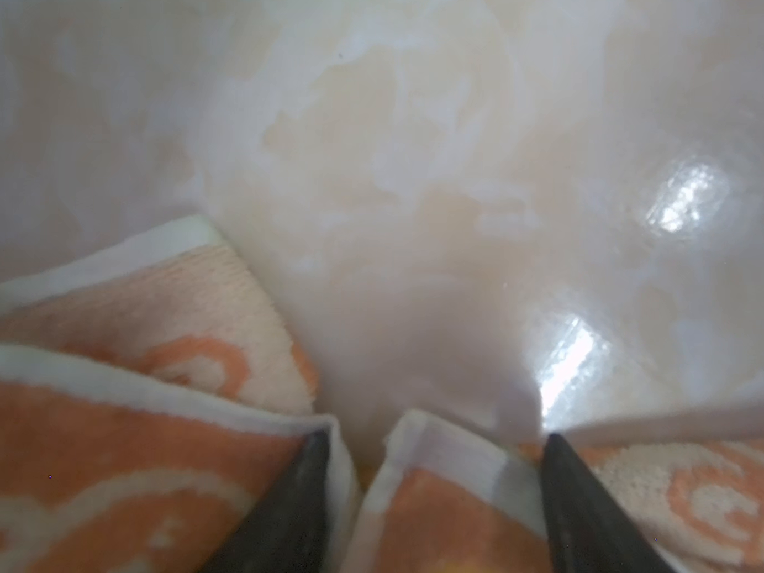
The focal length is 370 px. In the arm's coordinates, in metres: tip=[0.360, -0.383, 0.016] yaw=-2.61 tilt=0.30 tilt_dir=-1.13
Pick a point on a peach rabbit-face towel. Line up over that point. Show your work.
Peach rabbit-face towel: at (161, 305)
Spot straight below the gripper: (432, 458)
Error right in the image ≈ -0.059 m
Error up in the image ≈ 0.039 m
Image right, in the arm's axes = (cos(yaw), sin(yaw)) = (cos(-2.61), sin(-2.61)) = (-0.862, -0.507)
Image up, in the arm's axes = (-sin(yaw), cos(yaw)) = (0.507, -0.862)
Move = error right × image right + error up × image up = -0.059 × (-0.862, -0.507) + 0.039 × (0.507, -0.862) = (0.071, -0.004) m
New position = tip + move = (0.360, -0.383) + (0.071, -0.004) = (0.431, -0.387) m
Distance to move = √(0.071² + (-0.004)²) = 0.071 m
Lined up before moving (within 0.02 m)? 0.071 ≥ 0.02, so no
